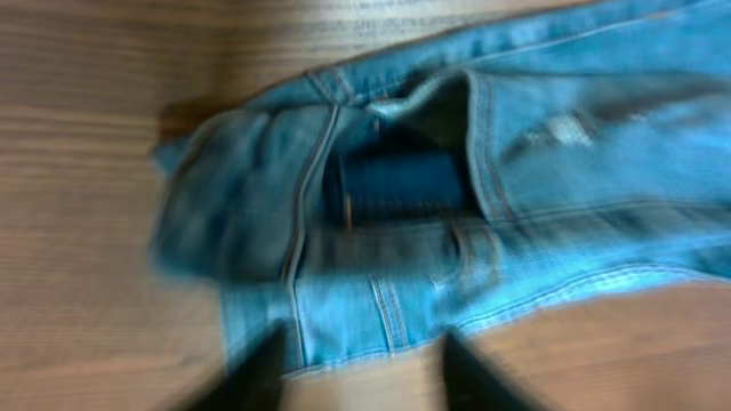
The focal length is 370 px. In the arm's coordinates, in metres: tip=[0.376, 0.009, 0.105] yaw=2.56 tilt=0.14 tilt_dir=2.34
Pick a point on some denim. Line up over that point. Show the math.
Denim: pixel (572, 97)
Spot straight below the gripper: (337, 176)
Gap right in the picture ≈ 0.124 m
Gap up in the picture ≈ 0.035 m
Picture right, in the arm's axes = (cos(yaw), sin(yaw)) = (cos(2.56), sin(2.56)) = (-0.836, 0.549)
Picture up, in the arm's axes = (-sin(yaw), cos(yaw)) = (-0.549, -0.836)
Move = gap right × picture right + gap up × picture up = 0.124 × (-0.836, 0.549) + 0.035 × (-0.549, -0.836) = (-0.123, 0.039) m
Target = tip + move = (0.376, 0.009) + (-0.123, 0.039) = (0.253, 0.048) m
Distance to move = √((-0.123)² + 0.039²) = 0.129 m
Already lined up (within 0.02 m)? 0.129 ≥ 0.02, so no
